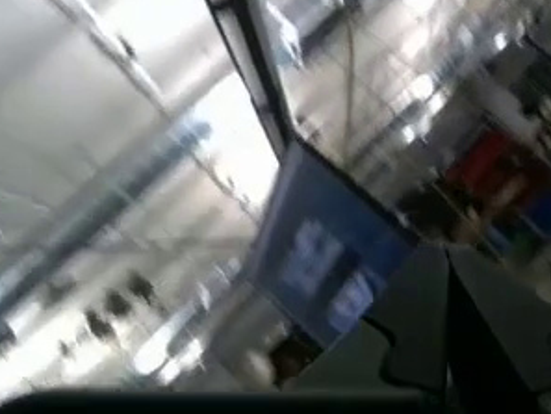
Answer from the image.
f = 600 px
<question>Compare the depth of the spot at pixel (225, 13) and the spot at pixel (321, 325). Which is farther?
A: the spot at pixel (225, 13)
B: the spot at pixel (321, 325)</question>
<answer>A</answer>
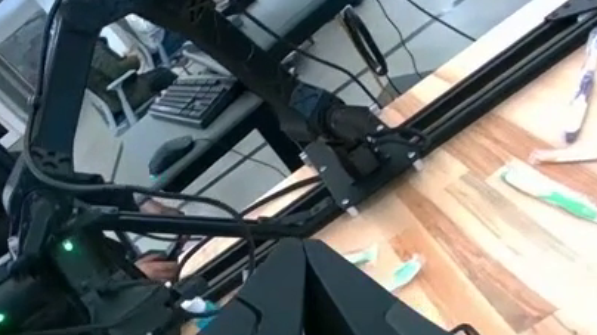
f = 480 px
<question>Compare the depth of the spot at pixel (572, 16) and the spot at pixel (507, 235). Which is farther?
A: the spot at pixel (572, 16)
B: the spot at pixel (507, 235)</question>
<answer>A</answer>
